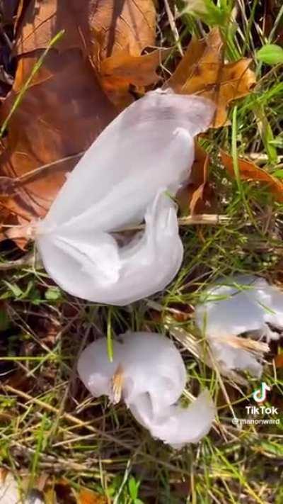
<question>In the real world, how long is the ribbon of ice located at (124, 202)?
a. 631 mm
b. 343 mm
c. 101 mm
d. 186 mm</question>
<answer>c</answer>
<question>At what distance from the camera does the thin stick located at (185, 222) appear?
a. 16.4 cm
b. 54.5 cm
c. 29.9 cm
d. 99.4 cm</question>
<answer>b</answer>
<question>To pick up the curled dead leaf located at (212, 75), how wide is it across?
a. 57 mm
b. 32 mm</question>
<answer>b</answer>
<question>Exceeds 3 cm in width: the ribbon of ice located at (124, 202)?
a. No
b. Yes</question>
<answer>b</answer>
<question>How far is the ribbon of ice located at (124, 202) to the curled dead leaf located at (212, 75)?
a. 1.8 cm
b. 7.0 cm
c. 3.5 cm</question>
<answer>b</answer>
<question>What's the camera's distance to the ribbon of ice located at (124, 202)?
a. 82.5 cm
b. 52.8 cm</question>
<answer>b</answer>
